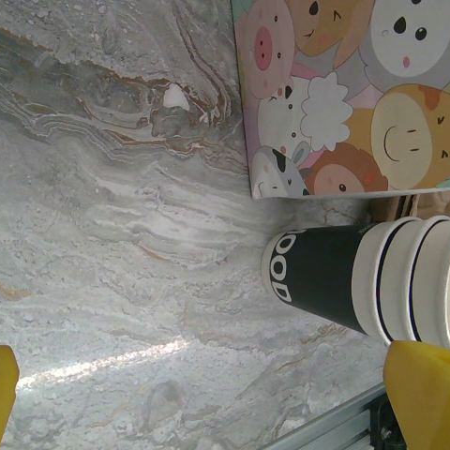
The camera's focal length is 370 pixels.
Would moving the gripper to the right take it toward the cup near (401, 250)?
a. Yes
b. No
a. Yes
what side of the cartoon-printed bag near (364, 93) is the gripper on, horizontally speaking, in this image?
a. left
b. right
a. left
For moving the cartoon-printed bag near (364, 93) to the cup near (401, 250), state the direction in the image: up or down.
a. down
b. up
a. down
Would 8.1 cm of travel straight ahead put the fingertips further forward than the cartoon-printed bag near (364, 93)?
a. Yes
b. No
b. No
